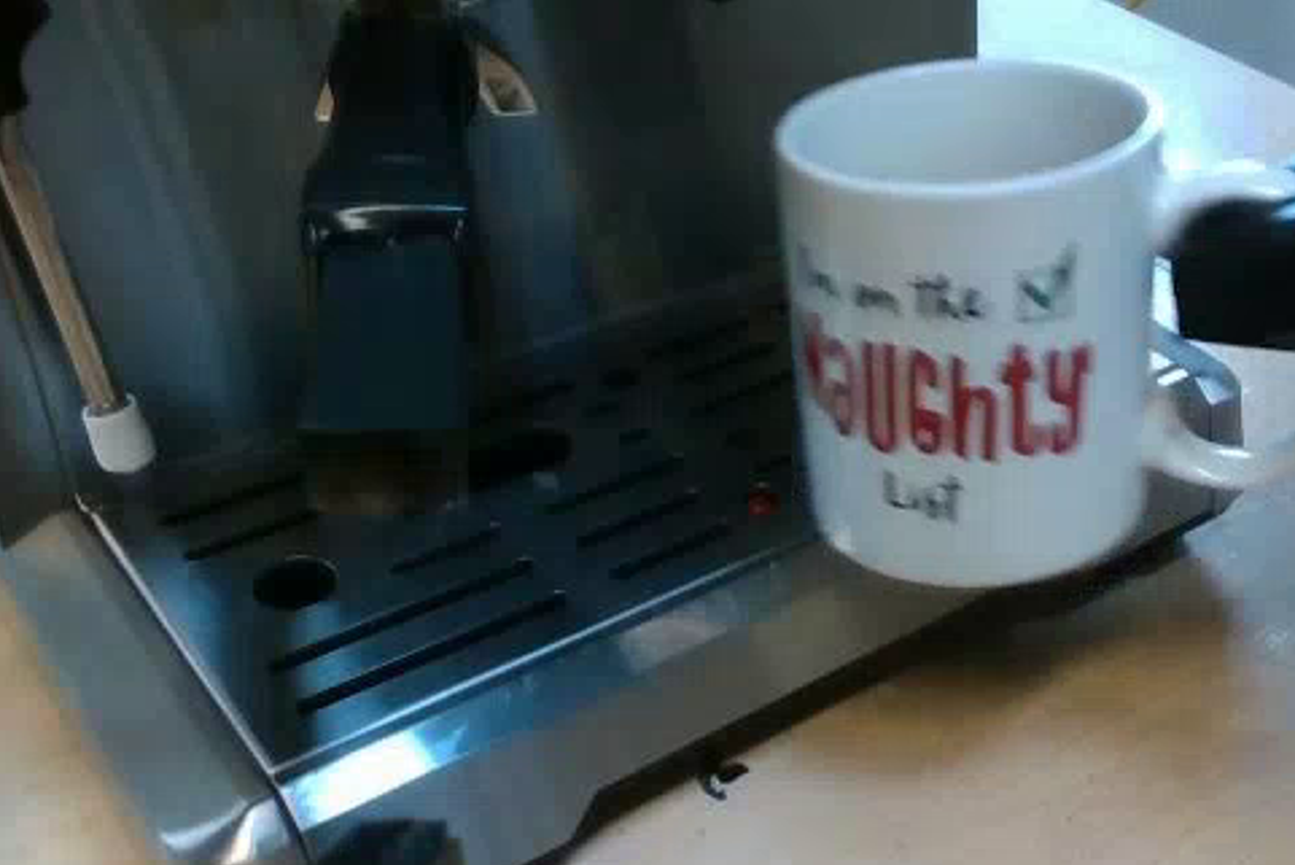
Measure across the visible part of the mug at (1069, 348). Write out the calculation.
Actual size ≈ 11.2 cm
Opposite edges: (1038, 62), (1093, 560)
Apparent size = √((1093 − 1038)² + (560 − 62)²) = 501 px
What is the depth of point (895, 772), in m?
0.43
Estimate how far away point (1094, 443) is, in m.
0.35
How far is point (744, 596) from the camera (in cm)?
39.5
